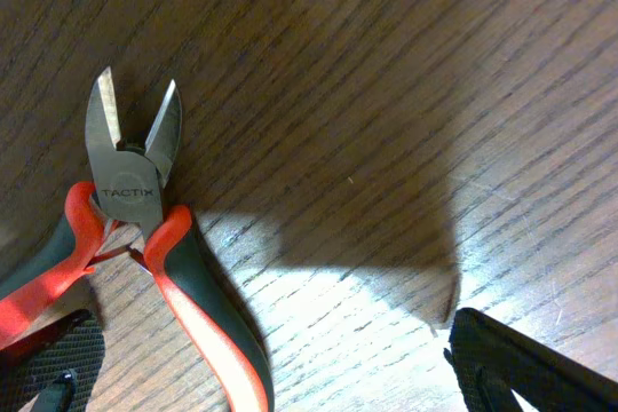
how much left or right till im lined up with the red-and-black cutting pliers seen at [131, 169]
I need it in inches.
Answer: left: 1.0 inches
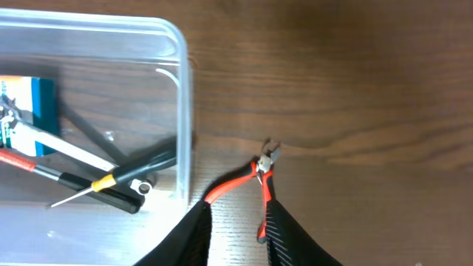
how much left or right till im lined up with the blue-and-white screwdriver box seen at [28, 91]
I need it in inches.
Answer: left: 7.7 inches
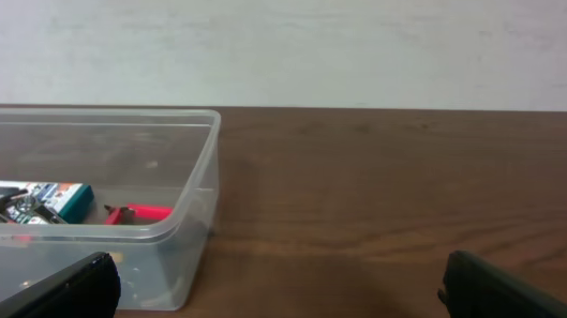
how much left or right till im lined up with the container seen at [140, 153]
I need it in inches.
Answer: left: 6.2 inches
